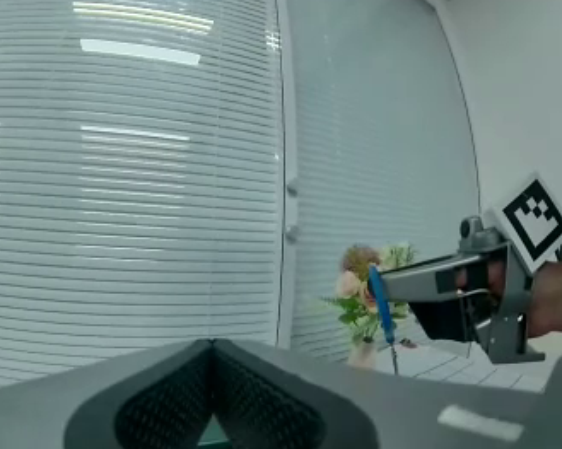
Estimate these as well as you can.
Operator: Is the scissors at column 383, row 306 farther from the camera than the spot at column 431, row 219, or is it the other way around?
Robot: The spot at column 431, row 219 is further.
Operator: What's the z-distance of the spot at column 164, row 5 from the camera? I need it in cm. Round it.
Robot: That's 47 centimetres.
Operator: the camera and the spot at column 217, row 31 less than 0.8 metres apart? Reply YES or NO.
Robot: YES
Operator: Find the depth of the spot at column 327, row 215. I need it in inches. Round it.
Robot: Somewhere near 27 inches.
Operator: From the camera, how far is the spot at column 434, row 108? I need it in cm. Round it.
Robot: Close to 100 centimetres.
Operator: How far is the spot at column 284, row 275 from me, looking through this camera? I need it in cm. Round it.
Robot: The spot at column 284, row 275 sits about 58 centimetres away.
